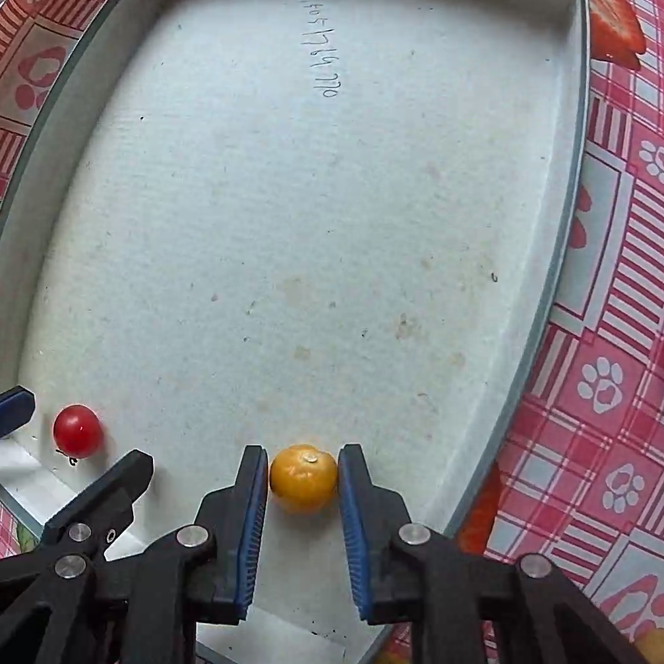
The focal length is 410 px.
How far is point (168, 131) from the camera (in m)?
0.154
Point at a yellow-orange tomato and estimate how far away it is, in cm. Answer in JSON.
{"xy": [304, 478], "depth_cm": 11.2}
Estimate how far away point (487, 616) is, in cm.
6.2
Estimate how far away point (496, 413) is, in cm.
12.0
